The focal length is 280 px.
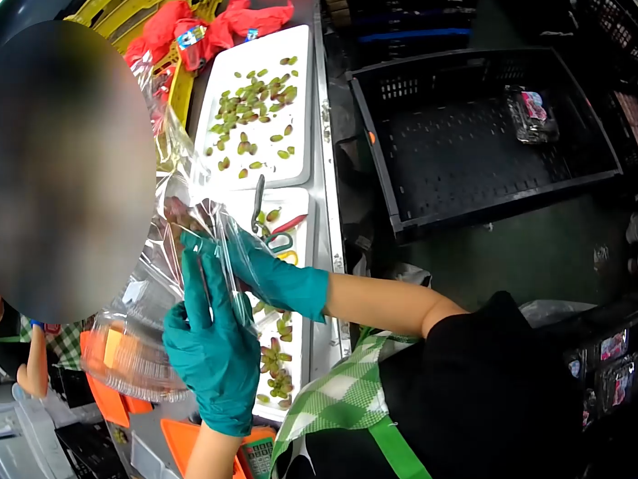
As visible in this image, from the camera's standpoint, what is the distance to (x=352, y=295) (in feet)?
0.958

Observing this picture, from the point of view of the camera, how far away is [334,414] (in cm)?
18.3

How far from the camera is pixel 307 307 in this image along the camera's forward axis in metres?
0.276

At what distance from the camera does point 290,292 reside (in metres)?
0.271

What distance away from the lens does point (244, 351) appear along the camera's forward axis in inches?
8.41

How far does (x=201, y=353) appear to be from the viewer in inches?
7.63

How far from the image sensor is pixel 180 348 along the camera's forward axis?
19.8 centimetres

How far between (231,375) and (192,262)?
0.324 ft

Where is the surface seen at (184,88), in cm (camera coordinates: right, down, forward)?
(-42.9, -46.7, 70.6)

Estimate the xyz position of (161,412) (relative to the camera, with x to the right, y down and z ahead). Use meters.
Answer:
(-0.536, 0.552, 0.679)

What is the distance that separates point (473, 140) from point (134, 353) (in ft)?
3.302

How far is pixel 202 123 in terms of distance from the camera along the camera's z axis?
2.123 ft

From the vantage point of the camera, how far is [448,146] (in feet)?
2.317

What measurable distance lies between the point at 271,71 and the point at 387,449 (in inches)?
31.32

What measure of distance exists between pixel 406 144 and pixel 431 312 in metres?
0.585

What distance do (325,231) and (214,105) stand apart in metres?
0.480

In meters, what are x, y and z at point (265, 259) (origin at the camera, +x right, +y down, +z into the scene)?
(-0.053, 0.019, 0.271)

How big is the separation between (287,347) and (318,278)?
1.002 ft
